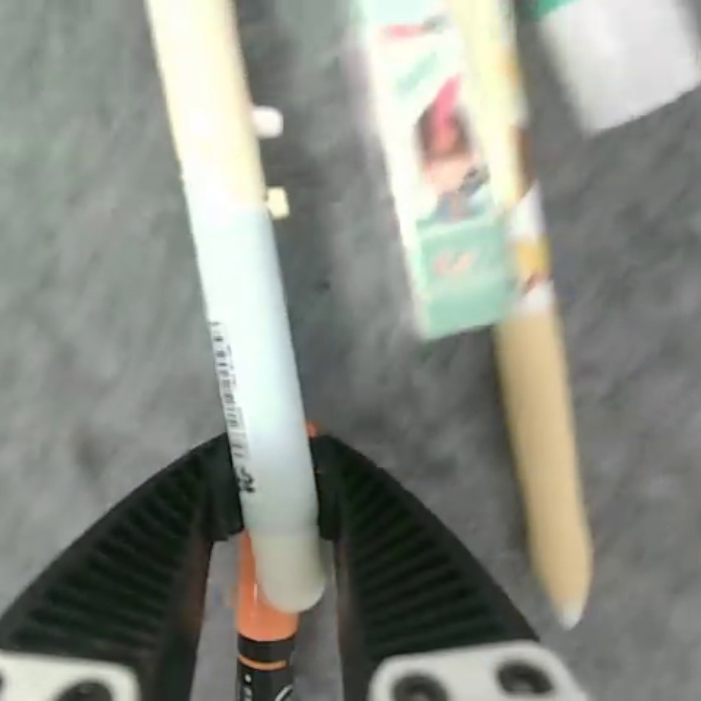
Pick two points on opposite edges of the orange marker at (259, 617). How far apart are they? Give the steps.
True size ≈ 1.2 cm
Edges: (237, 617), (297, 617)
Apparent size = 297 - 237 = 60 px
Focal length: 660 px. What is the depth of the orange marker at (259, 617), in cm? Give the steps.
Distance from the camera = focal length * true size / apparent size = 660 * 1.2 / 60 = 13.2 cm
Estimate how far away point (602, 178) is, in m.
0.12
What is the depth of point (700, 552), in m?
0.14
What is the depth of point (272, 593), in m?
0.12
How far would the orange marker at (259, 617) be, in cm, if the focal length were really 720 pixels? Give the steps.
Distance from the camera = focal length * true size / apparent size = 720 * 1.2 / 60 = 14.4 cm
